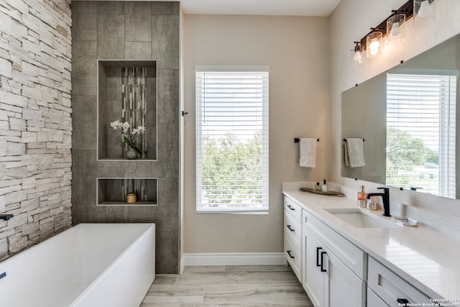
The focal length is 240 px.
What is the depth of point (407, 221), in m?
1.469
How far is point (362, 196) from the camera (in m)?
1.928
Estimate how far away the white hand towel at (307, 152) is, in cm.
267.6
